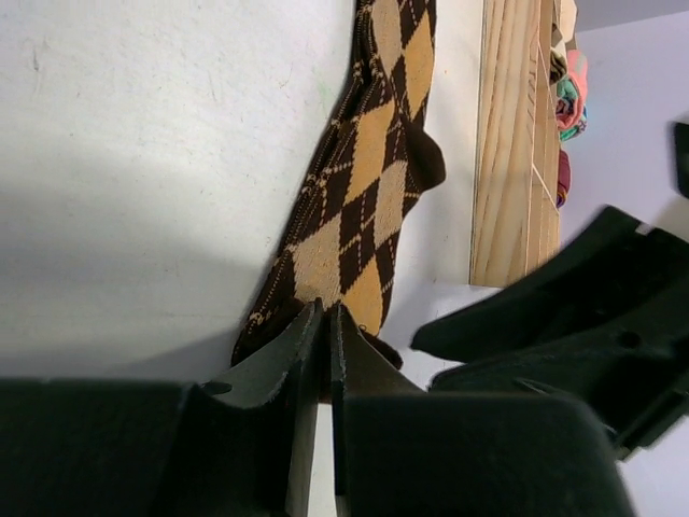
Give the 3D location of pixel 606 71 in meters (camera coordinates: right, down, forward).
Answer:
(0.453, -0.326, 0.715)

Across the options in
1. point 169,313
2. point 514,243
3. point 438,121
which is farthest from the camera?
point 514,243

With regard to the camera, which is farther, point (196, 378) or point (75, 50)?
point (196, 378)

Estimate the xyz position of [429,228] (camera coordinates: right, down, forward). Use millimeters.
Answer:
(59, -22, 288)

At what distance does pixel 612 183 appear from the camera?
0.71 m

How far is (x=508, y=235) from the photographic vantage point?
377 millimetres

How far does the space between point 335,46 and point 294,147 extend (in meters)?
0.05

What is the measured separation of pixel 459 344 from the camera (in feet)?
0.70

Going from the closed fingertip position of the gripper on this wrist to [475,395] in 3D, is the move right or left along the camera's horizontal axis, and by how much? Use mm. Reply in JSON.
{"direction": "right", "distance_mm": 17}

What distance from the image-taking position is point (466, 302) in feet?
1.29

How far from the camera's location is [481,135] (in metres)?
0.39

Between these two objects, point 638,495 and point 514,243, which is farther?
point 514,243

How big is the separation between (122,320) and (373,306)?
4.41 inches

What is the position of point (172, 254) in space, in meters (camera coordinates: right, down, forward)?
(-0.045, -0.002, 0.112)

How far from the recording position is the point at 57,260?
8.8cm

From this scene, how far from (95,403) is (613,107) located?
872mm

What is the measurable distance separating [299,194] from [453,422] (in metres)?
0.13

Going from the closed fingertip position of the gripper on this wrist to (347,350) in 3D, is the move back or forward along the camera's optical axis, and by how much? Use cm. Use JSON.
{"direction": "back", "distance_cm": 5.1}

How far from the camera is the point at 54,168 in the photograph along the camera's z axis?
8.6 centimetres

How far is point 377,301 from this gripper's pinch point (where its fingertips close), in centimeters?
4.9

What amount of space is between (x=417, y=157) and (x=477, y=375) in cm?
11.3

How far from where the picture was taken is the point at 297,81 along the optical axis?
154 mm

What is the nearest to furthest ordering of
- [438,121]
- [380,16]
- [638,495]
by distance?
1. [638,495]
2. [380,16]
3. [438,121]

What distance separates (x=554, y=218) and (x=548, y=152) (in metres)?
0.15

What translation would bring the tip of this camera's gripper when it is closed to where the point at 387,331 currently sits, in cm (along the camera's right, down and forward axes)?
(3.1, 2.2, 8.8)

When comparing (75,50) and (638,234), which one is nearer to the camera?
(75,50)

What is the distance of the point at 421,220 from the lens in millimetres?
275
